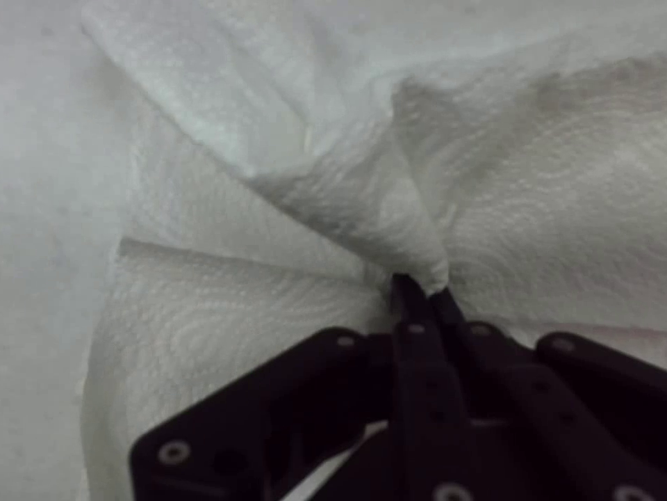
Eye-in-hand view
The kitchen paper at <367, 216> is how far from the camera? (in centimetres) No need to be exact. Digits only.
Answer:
15
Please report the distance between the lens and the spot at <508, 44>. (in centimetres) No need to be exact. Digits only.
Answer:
14
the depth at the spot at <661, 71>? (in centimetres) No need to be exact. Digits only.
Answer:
14
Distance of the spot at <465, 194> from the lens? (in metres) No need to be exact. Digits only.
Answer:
0.15
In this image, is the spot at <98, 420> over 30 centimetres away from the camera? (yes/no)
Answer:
No.
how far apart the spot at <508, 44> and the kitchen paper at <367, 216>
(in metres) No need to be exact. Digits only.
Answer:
0.06
